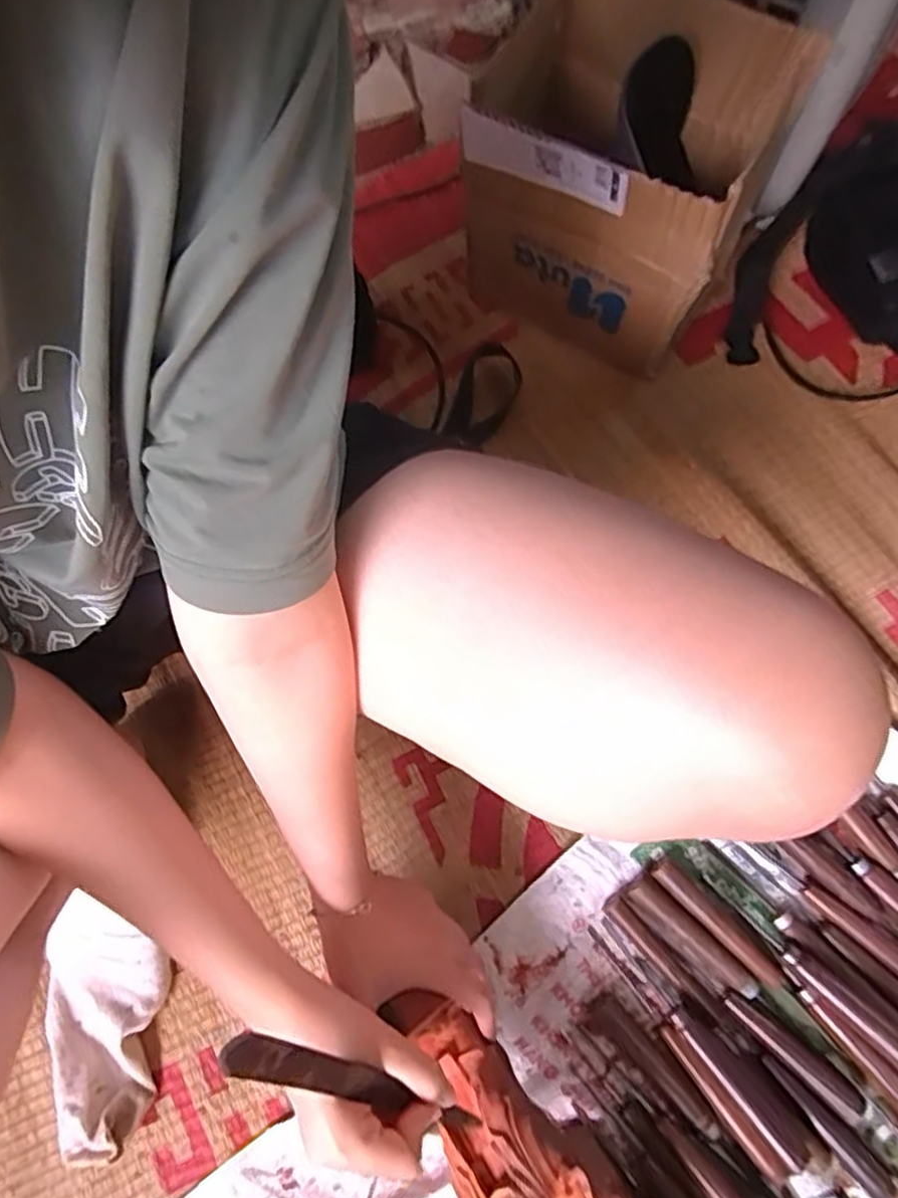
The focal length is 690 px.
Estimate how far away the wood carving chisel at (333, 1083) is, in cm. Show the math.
Endpoints: (220, 1049), (480, 1121)
Actual size ≈ 14.8 cm
Apparent size = sqrt((480 - 220)^2 + (1121 - 1049)^2) = 270 px
Depth = focal length * actual size / apparent size = 690 * 14.8 / 270 = 37.8 cm
